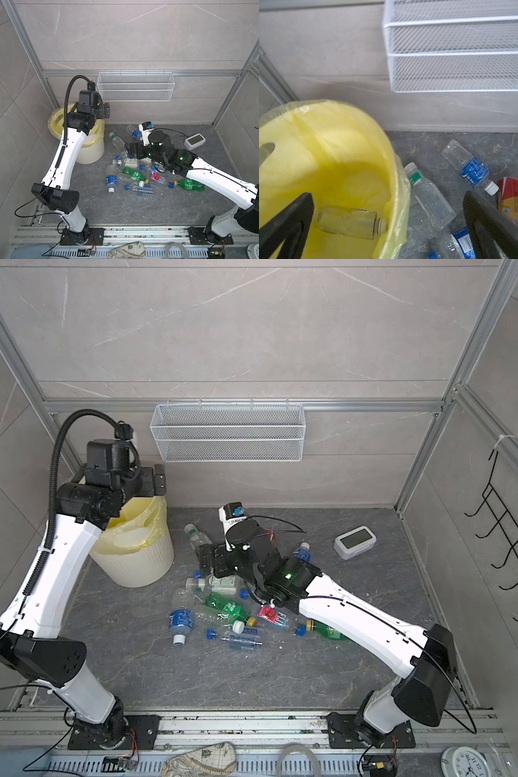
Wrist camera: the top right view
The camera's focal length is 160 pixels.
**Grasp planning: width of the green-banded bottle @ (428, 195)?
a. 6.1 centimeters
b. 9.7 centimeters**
a.

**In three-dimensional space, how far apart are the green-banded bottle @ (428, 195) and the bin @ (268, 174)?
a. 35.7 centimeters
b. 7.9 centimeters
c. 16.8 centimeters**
a.

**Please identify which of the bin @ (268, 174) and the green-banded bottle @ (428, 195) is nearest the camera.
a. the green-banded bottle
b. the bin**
b.

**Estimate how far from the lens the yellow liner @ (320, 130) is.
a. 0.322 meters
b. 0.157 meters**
a.

